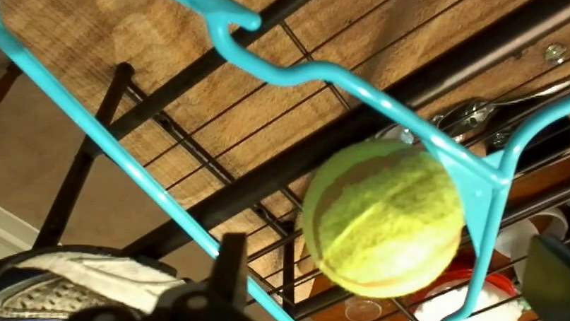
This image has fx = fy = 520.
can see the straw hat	no
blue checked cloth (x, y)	not in view
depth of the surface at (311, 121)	58.9 centimeters
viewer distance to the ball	18.6 centimeters
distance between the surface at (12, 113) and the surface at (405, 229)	159.6 centimeters
